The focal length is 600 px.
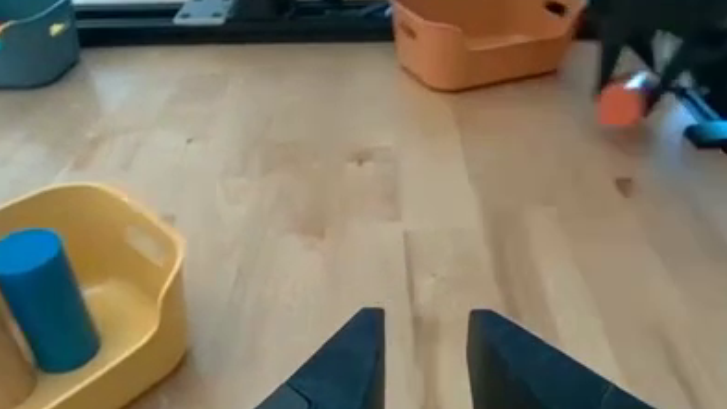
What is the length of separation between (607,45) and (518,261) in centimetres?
17.8

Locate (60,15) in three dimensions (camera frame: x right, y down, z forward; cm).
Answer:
(-26.2, -16.3, 52.8)

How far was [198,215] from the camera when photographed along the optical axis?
0.37m

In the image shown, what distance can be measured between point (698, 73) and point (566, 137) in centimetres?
26.8

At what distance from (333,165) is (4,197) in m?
0.22

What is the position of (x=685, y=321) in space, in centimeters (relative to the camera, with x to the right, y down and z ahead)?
(16.1, 5.8, 29.3)

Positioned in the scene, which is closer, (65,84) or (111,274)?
(111,274)

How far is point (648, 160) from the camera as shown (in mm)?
418

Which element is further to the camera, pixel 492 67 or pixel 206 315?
pixel 492 67

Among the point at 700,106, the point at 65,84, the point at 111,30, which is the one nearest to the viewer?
the point at 700,106

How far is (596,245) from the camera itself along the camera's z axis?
1.126 feet

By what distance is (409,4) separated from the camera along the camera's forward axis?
0.54 meters

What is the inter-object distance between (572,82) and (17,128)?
454mm

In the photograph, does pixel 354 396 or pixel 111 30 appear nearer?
pixel 354 396

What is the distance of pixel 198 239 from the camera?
1.158 ft

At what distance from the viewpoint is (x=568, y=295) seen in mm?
311

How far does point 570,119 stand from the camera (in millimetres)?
466

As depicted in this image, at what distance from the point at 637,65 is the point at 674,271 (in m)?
0.27

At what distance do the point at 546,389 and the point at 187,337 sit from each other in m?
0.23

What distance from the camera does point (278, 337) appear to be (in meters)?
0.29

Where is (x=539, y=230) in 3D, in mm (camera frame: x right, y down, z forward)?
(105, 16, 356)

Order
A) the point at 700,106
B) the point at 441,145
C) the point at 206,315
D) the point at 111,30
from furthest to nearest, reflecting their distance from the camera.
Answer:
the point at 111,30 > the point at 700,106 > the point at 441,145 > the point at 206,315

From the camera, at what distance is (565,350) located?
280 millimetres
